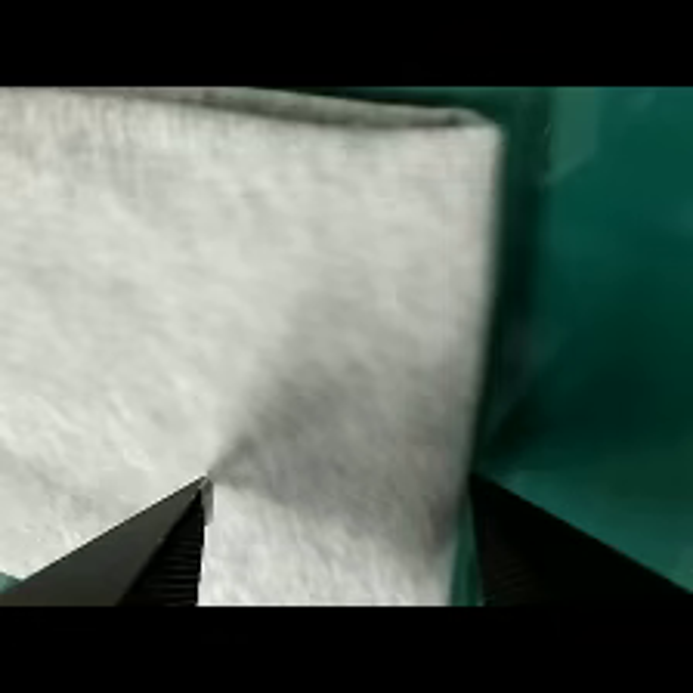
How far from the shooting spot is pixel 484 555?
15.4 cm

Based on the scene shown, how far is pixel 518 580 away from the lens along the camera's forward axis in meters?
0.132

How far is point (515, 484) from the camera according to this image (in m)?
0.165

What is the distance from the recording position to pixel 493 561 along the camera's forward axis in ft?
0.480

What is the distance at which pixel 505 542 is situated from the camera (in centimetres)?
13.7

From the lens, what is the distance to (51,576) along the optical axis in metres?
0.115

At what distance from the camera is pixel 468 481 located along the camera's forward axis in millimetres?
161

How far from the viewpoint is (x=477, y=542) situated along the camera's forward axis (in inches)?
6.17

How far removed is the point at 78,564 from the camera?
12.0cm
